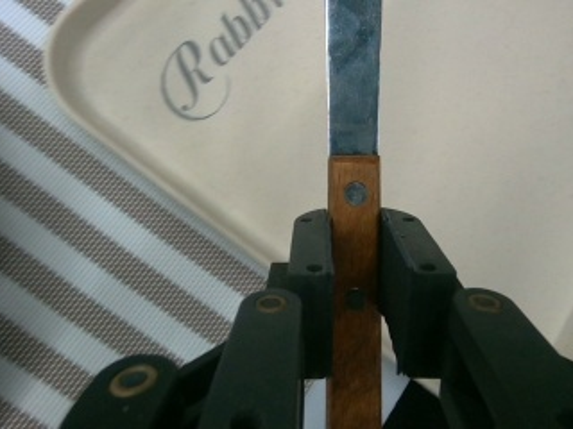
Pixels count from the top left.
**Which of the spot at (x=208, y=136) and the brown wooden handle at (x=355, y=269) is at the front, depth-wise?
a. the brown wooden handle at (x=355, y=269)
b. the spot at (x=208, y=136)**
a. the brown wooden handle at (x=355, y=269)

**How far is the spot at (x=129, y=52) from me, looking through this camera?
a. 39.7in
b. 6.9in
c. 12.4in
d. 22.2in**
b. 6.9in

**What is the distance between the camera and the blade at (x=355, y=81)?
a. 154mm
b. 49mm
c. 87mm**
c. 87mm

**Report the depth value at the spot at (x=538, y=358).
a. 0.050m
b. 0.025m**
a. 0.050m

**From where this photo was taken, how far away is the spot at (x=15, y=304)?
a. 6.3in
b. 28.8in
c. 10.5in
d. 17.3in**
a. 6.3in

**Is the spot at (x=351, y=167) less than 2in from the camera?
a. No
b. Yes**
a. No

